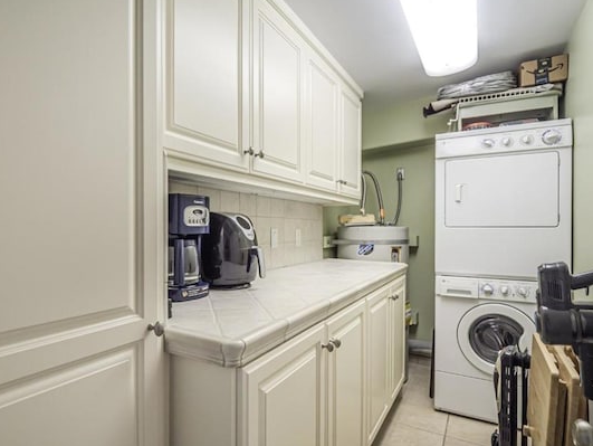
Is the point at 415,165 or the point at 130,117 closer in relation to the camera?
the point at 130,117

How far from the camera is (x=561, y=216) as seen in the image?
1.98m

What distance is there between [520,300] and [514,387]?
671mm

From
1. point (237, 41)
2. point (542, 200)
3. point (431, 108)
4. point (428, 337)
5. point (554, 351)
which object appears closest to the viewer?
point (554, 351)

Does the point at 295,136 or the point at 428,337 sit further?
the point at 428,337

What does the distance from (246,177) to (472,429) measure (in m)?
2.08

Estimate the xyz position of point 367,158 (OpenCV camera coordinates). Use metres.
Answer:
(0.73, -0.67, 3.45)

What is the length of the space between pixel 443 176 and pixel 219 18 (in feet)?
5.60

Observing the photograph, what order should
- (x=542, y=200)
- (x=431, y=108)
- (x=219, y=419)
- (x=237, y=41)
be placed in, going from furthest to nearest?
1. (x=431, y=108)
2. (x=542, y=200)
3. (x=237, y=41)
4. (x=219, y=419)

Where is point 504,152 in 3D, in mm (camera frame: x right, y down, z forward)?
(1282, -432, 2124)

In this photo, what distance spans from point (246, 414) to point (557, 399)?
2.61 ft

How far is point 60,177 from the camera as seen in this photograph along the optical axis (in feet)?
2.14

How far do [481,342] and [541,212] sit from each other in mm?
889

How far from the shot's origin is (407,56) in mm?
2217

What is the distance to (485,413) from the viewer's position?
211 cm

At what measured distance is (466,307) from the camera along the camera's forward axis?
2185 mm

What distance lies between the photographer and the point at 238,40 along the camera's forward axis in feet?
4.27

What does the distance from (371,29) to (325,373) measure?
183 cm

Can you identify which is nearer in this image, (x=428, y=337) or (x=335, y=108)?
(x=335, y=108)

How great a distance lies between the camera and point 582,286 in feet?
2.75

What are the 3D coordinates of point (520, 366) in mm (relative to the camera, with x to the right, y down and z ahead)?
(1010, 651, 1511)

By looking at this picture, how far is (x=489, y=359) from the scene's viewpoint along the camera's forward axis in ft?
7.05

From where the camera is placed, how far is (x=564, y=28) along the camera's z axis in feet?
6.51
